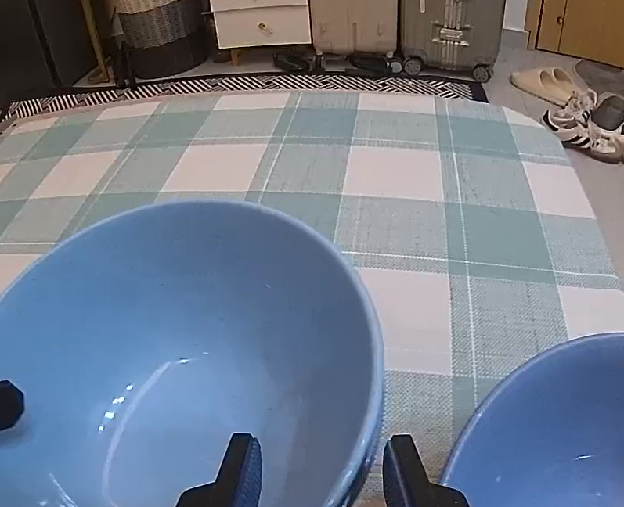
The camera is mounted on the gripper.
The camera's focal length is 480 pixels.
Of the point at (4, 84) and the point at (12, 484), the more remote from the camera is the point at (4, 84).
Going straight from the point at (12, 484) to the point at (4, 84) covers 2563 millimeters.
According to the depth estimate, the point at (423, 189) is 419 millimeters from the camera.
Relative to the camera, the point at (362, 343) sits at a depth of 164 millimeters.
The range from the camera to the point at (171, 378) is 227 millimeters.
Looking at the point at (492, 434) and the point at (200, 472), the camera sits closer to the point at (492, 434).
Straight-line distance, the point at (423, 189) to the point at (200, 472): 312 millimeters.
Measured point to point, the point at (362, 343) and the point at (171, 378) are 112 millimeters apart.
